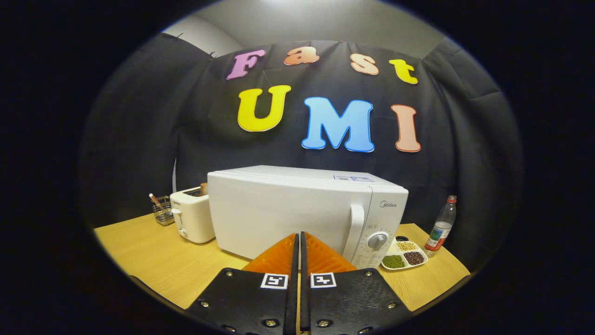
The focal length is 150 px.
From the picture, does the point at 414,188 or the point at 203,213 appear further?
the point at 414,188

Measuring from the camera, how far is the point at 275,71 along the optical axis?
72.3cm

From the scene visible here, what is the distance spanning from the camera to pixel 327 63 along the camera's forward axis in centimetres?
67.5

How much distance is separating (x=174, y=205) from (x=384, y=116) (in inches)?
36.90

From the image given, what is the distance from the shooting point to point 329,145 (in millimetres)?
678

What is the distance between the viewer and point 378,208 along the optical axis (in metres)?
0.219

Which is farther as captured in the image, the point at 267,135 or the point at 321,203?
the point at 267,135

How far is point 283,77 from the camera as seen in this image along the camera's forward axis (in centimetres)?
71.5

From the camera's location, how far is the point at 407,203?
610mm

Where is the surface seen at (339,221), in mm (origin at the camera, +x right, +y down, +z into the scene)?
(61, 90, 232)

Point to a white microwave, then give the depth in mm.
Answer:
(297, 210), 243 mm

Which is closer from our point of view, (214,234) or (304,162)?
(214,234)

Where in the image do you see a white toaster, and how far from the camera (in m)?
(191, 214), 0.298 m

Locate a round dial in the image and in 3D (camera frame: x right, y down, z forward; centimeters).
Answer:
(378, 240), at (13.3, 13.4, 21.8)

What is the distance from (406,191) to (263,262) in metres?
0.240

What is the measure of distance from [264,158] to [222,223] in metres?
0.493

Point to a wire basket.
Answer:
(162,210)

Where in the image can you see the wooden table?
(153, 256)

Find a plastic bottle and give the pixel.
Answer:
[441,226]

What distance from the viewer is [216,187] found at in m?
0.267

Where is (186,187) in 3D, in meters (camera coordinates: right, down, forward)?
(-0.740, 0.100, 0.766)

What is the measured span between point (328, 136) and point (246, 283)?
2.268ft

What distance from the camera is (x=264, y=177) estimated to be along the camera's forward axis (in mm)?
269
